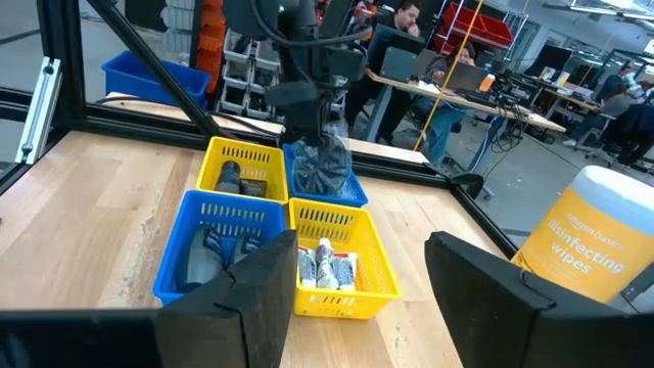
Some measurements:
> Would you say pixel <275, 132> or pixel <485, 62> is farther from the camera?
Pixel <485, 62>
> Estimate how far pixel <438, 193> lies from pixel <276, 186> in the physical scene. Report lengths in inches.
15.0 inches
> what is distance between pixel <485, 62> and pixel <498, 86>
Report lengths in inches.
60.9 inches
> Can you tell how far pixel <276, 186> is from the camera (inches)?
19.3 inches
